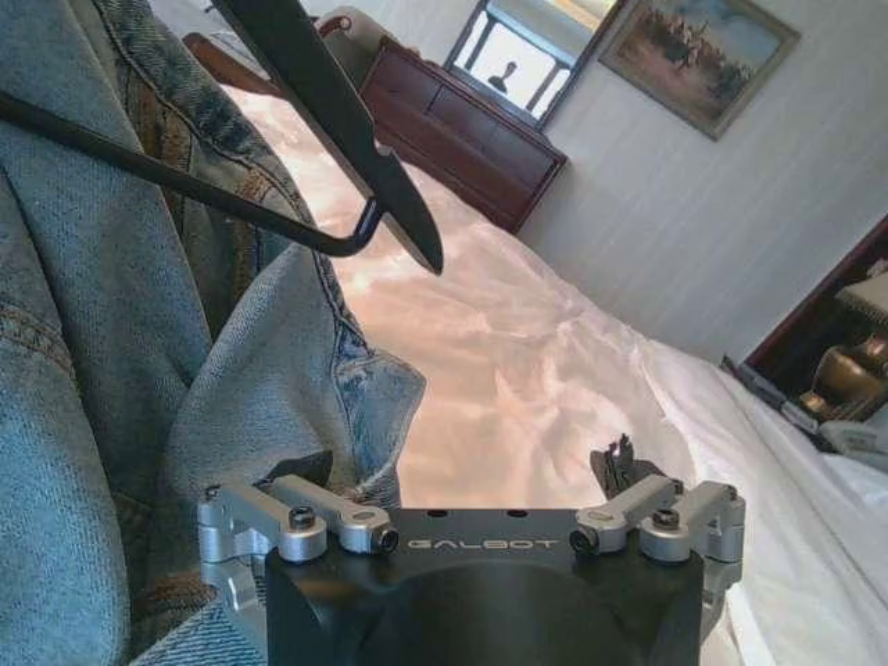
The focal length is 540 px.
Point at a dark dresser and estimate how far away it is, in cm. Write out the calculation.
Position in the image: (494, 160)
Edges: (368, 75), (541, 195)
Apparent size = sqrt((541 - 368)**2 + (195 - 75)**2) = 211 px
Physical size ~ 111.6 cm
Distance = focal length * physical size / apparent size = 540 * 111.6 / 211 = 285.6 cm
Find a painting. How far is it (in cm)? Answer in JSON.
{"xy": [701, 56], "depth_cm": 285.5}
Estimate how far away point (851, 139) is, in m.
2.807
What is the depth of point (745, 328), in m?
3.197
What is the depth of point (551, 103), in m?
3.080
